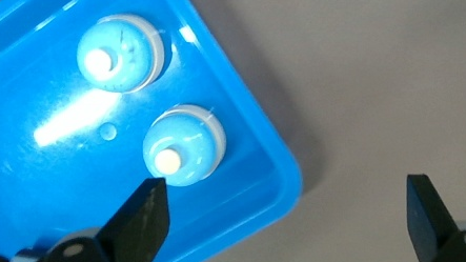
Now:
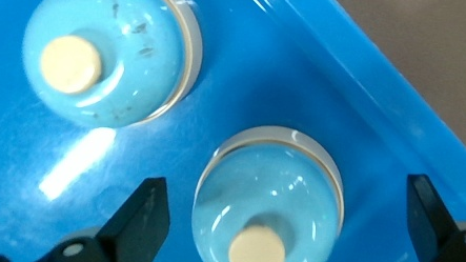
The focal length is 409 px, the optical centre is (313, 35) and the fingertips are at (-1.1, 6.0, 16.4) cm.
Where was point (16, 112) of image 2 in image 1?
[66, 75]
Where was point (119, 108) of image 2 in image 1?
[116, 85]
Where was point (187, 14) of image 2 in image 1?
[157, 39]
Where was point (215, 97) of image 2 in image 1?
[168, 84]
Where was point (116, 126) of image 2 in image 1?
[114, 91]
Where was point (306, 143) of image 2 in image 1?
[208, 117]
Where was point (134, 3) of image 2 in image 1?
[130, 37]
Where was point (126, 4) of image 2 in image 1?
[127, 37]
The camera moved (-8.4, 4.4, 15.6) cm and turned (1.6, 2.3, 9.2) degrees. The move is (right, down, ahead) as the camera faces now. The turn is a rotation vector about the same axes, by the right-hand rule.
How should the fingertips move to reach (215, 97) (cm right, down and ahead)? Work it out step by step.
Match in image 1: (168, 84)
Lens distortion: small
Without the rotation = (168, 84) rotated by (-1.6, -2.3, -9.2) degrees = (159, 121)
Parallax in x = 159 - 215 = -56 px
Pixels from centre = 159 - 313 = -154 px
Depth = (focal length * move right - pixels from centre * move ahead) / parallax = (409 * (-8.4) - (-154) * 15.6) / (-56) = (-3435.6 - (-2402.4)) / (-56) = -1033.2 / (-56) = 18.4 cm
Right of the camera = (x - centre x) * depth / focal length = (215 - 313) * 18.4 / 409 = -4.4 cm
Down from the camera = (y - centre y) * depth / focal length = (97 - 35) * 18.4 / 409 = 2.8 cm
From the fingertips = (right, down, depth) - fingertips = (-4.4, 2.8, 18.4) - (-1.1, 6.0, 16.4) = (-3.3, -3.2, 2.0) cm
Between the fingers? no
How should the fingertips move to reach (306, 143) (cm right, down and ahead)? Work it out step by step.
Match in image 1: (208, 117)
Lens distortion: small
Without the rotation = (208, 117) rotated by (-1.6, -2.3, -9.2) degrees = (205, 147)
Parallax in x = 205 - 306 = -101 px
Pixels from centre = 205 - 313 = -108 px
Depth = (focal length * move right - pixels from centre * move ahead) / parallax = (409 * (-8.4) - (-108) * 15.6) / (-101) = (-3435.6 - (-1684.8)) / (-101) = -1750.8 / (-101) = 17.3 cm
Right of the camera = (x - centre x) * depth / focal length = (306 - 313) * 17.3 / 409 = -0.3 cm
Down from the camera = (y - centre y) * depth / focal length = (143 - 35) * 17.3 / 409 = 4.6 cm
From the fingertips = (right, down, depth) - fingertips = (-0.3, 4.6, 17.3) - (-1.1, 6.0, 16.4) = (0.8, -1.4, 0.9) cm
Between the fingers? maybe
